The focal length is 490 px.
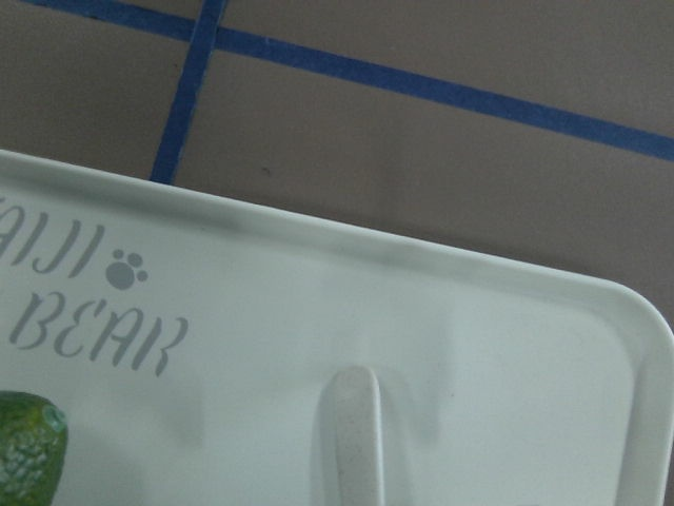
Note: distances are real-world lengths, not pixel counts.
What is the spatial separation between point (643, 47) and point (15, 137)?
0.263 meters

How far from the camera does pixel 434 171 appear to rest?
0.653ft

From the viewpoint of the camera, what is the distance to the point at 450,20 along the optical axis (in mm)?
205

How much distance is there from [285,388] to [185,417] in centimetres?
4.0

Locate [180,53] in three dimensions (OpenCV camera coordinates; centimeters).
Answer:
(-6.5, -8.4, 20.2)

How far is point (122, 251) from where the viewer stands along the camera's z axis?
0.193 metres

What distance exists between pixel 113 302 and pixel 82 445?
0.181 feet

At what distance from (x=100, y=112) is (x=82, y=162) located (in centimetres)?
2.2

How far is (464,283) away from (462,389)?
0.041 m

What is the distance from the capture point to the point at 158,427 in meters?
0.187

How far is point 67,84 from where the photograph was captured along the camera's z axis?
0.658ft

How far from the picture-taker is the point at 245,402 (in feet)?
0.617

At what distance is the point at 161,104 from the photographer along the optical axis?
200 mm

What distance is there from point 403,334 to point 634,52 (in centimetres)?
15.3

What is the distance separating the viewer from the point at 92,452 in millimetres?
186

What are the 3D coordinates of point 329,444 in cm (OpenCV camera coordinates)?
(-0.3, 7.2, 18.7)

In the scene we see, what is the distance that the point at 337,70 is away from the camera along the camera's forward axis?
0.202m

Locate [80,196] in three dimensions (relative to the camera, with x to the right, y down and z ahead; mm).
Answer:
(-101, -23, 193)
